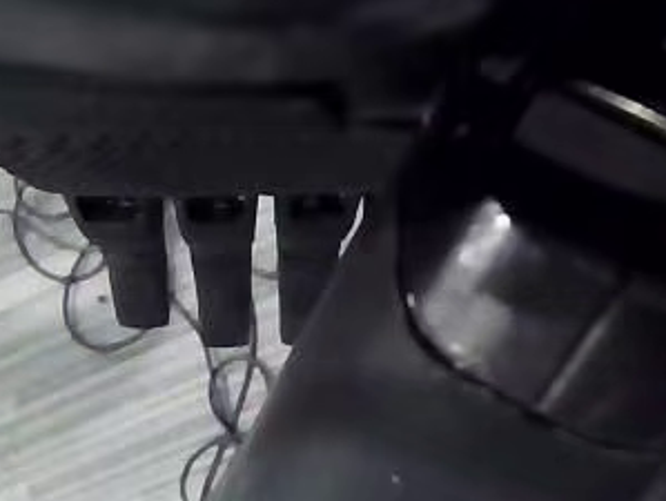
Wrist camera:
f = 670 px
* **viewer distance to pixel (301, 52):** 2 inches
* **pixel (439, 290) range from camera:** 2 inches
* **closer to camera (pixel (341, 388) vs pixel (152, 208)):** Pixel (341, 388)
* **pixel (341, 388) / pixel (152, 208) distance:** 3 inches
* **Euclidean pixel (301, 52)–pixel (439, 290):** 1 inch
